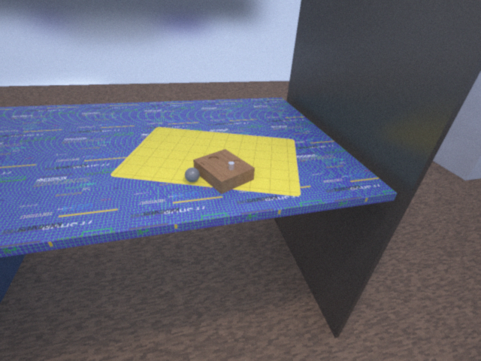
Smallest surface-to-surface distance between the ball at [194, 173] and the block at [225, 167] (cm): 1
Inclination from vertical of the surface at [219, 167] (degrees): 90
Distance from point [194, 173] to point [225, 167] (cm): 9
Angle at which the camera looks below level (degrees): 35
